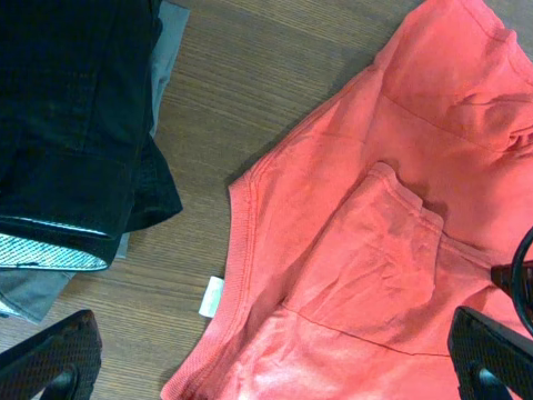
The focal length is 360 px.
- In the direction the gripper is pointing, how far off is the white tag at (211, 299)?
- 17.1 centimetres.
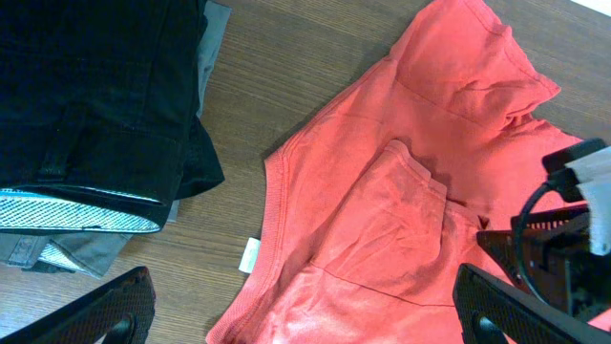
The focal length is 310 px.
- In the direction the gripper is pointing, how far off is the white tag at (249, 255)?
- 17.2 centimetres.
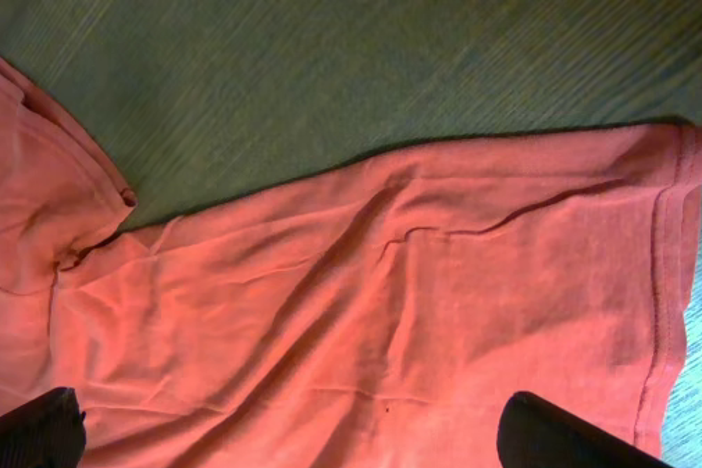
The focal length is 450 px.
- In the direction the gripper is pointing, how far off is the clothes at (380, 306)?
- 17.4 centimetres.
